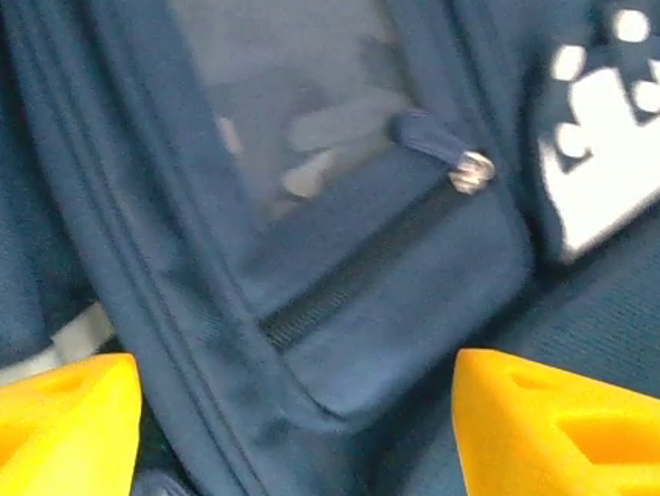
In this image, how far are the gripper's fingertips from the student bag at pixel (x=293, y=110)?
approx. 10.9 cm

